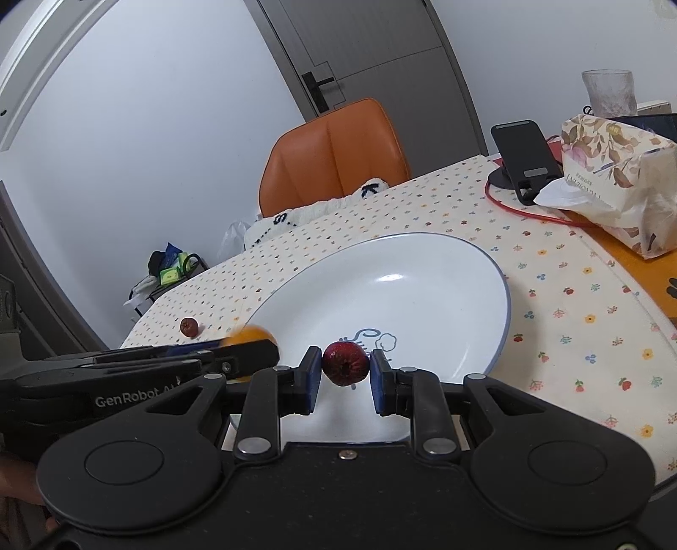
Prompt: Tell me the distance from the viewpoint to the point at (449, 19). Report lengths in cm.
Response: 107.3 centimetres from the camera.

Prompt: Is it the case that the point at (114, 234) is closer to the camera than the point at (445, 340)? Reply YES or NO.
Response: NO

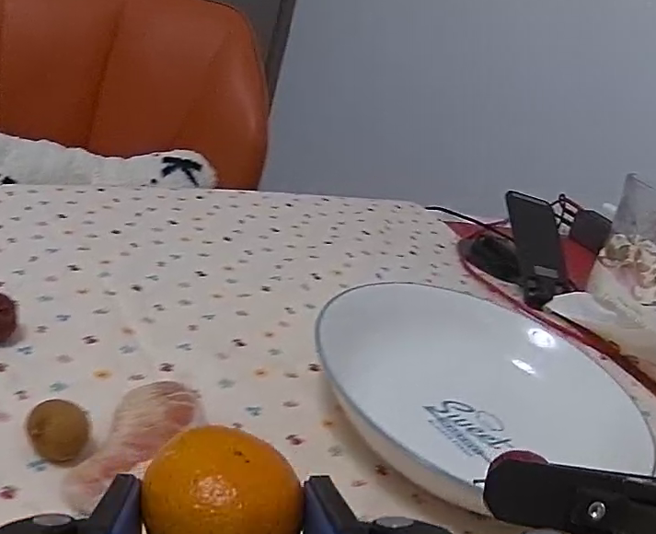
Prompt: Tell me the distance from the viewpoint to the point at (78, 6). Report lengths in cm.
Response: 81.8 centimetres from the camera.

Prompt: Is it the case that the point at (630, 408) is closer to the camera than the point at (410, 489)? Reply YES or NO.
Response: NO

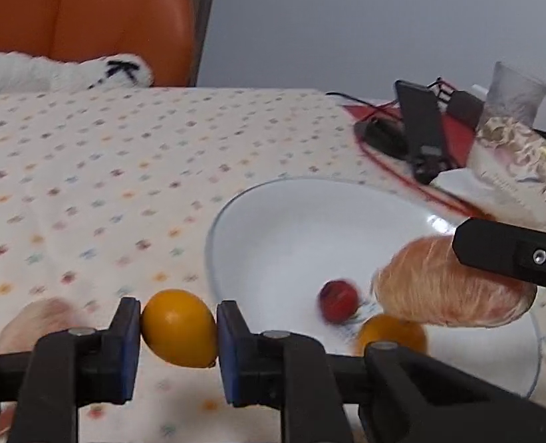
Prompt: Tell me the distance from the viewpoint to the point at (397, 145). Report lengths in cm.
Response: 52.0 centimetres from the camera.

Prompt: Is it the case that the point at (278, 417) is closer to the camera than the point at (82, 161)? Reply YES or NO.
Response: YES

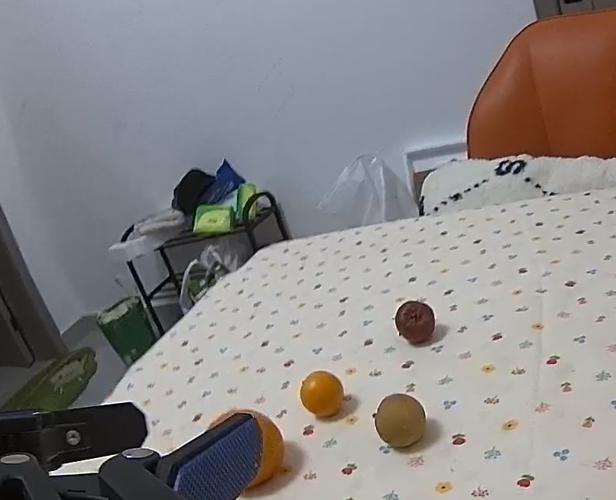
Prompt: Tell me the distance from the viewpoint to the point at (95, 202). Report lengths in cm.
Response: 240.5 centimetres from the camera.

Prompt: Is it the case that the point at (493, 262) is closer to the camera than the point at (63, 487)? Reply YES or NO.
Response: NO

